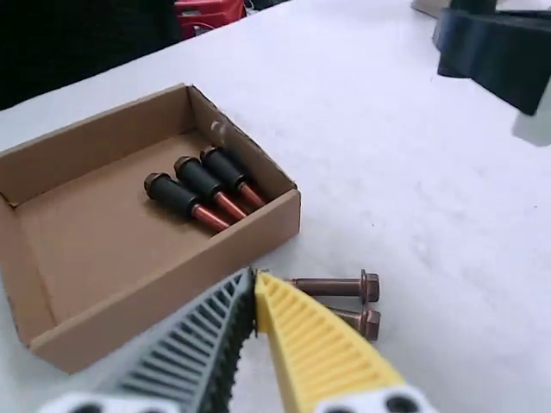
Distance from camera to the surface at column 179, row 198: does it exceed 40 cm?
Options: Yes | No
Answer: No
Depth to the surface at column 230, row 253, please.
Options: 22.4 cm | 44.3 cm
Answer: 22.4 cm
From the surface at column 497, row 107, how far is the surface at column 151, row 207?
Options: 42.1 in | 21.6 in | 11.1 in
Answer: 11.1 in
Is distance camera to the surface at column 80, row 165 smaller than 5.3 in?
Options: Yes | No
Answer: No
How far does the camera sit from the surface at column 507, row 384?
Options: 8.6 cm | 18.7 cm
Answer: 18.7 cm
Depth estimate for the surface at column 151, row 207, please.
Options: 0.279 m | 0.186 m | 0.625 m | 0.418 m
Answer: 0.279 m
